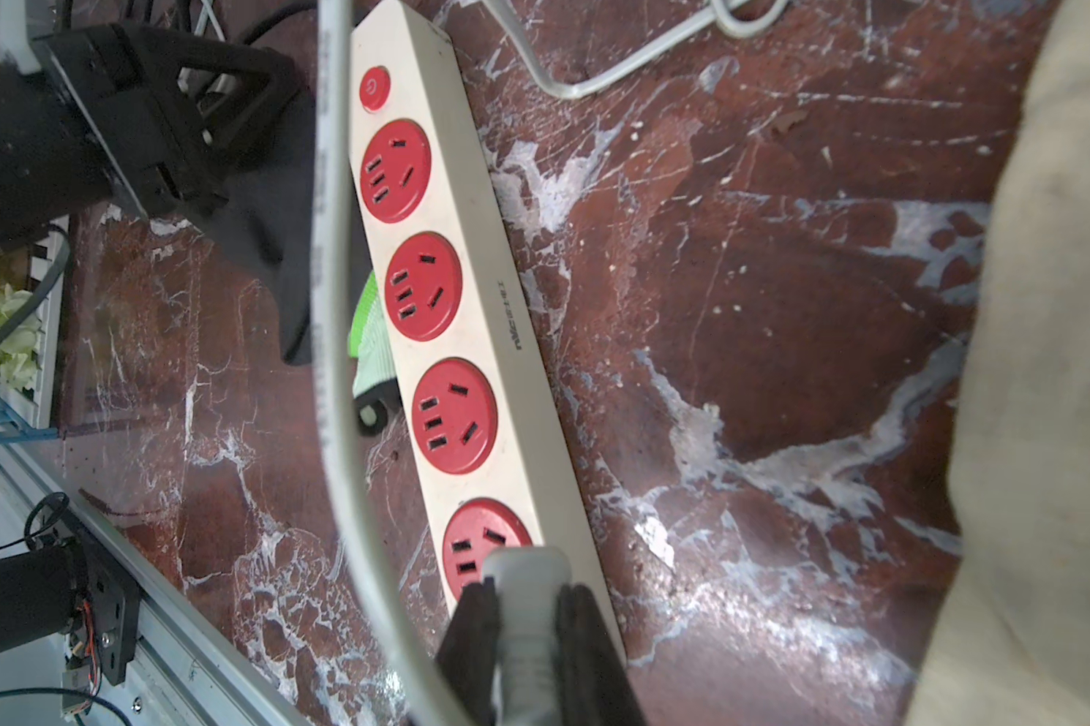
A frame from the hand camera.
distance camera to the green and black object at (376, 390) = 21.0 centimeters
